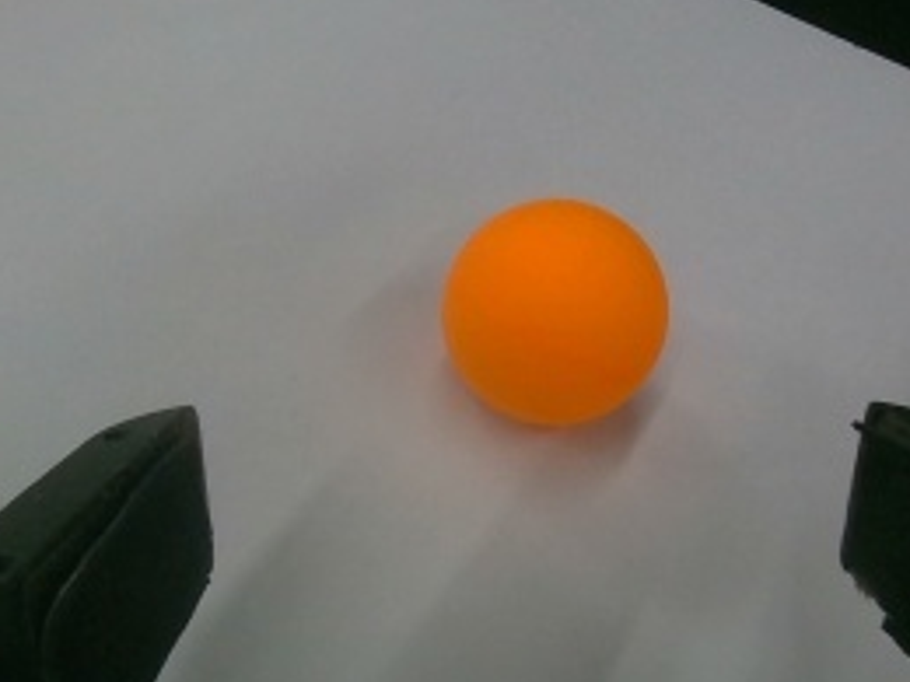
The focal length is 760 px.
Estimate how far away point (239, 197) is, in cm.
17.0
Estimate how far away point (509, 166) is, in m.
0.193
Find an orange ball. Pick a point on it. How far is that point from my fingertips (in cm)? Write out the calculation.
Where the fingertips would meet: at (516, 446), depth ≈ 11.4 cm
Orange ball: at (558, 288), depth ≈ 12.0 cm
Ahead = object depth − fingertip depth = 12.0 − 11.4 = 0.6 cm
Right of the fingertips ≈ 0.7 cm
Down from the fingertips ≈ -2.4 cm
Total distance = √(ahead² + right² + down²) = √(0.6² + 0.7² + (-2.4)²) = 2.6 cm
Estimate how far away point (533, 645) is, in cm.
12.0
